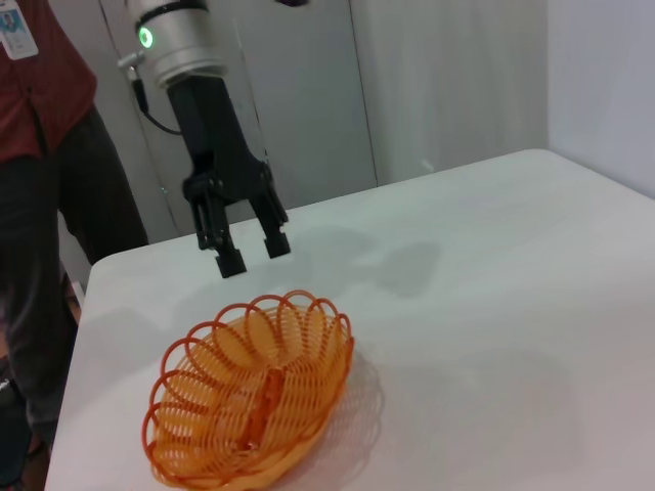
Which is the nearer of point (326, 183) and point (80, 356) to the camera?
point (80, 356)

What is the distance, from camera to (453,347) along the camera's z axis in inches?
19.76

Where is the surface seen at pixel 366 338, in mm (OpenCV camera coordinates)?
(27, 77, 527)

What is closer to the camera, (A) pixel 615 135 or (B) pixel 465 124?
(A) pixel 615 135

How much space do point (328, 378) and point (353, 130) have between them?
166.1cm

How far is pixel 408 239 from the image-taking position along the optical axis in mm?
676

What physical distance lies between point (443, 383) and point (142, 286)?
0.355 metres

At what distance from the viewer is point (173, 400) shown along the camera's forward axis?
43.8cm

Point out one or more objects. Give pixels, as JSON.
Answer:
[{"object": "red shirt", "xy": [51, 87]}]

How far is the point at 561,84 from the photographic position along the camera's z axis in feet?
2.602

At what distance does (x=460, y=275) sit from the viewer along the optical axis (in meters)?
0.596

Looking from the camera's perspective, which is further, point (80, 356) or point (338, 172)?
point (338, 172)

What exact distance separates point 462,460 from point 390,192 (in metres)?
0.450

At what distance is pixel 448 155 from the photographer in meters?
1.420

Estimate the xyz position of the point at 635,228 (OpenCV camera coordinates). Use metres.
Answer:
(0.303, -0.019, 0.631)

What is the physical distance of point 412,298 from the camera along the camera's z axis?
0.572 meters

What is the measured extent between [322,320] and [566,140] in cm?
50.2

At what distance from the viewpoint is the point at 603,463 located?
0.383 metres
